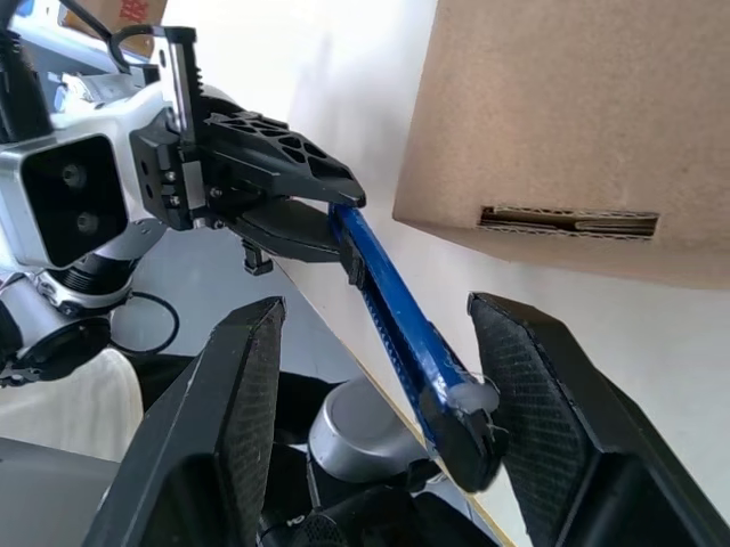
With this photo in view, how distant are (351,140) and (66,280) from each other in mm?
209

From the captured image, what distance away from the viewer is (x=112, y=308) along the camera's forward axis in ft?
1.088

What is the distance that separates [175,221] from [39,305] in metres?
0.201

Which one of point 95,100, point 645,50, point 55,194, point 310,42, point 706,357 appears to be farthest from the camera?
point 310,42

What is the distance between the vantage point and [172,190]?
0.168 meters

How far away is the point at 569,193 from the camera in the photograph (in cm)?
8.2

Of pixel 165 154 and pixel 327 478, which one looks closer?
pixel 165 154

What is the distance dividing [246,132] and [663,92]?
0.125 metres

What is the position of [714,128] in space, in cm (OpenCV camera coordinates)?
(5.3, -2.1, 6.5)

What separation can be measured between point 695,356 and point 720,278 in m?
0.028

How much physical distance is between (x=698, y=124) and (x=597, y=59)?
0.023 meters

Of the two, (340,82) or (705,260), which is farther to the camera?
(340,82)

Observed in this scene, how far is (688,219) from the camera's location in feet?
0.221

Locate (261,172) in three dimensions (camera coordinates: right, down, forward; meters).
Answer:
(-0.031, -0.033, 0.148)

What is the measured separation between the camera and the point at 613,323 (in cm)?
12.7

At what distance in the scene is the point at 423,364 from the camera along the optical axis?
8.1cm

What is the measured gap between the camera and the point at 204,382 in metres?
0.067

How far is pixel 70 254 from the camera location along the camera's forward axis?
0.157 metres

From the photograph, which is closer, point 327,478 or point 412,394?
point 412,394

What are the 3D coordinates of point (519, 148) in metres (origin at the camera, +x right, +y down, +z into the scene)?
(0.034, -0.026, 0.093)

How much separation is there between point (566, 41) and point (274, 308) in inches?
3.11

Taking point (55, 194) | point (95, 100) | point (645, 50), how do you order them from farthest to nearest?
point (95, 100) > point (55, 194) > point (645, 50)

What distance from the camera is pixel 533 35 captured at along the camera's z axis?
0.304 ft
